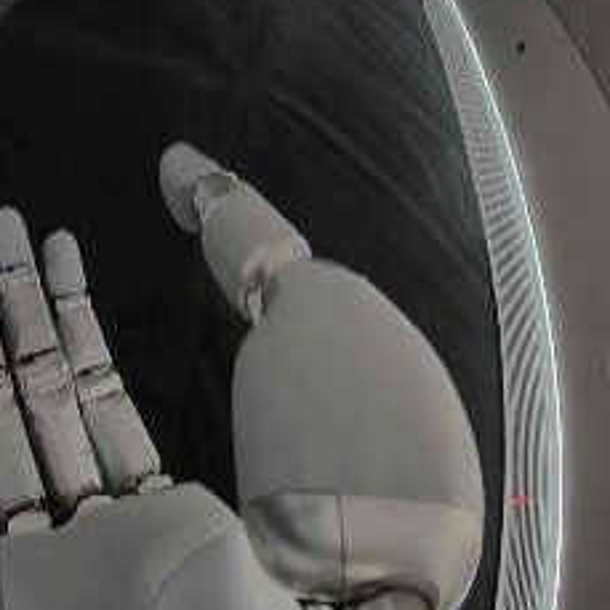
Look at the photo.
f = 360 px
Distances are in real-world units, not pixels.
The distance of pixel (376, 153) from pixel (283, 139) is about 16.2 inches.
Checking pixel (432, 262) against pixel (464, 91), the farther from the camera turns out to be pixel (464, 91).
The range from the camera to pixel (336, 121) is 42.0 inches.
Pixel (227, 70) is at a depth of 32.7 inches.
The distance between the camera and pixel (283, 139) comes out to 35.1 inches.
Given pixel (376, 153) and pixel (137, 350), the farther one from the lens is pixel (376, 153).
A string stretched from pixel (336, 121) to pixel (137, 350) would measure 32.6 inches.
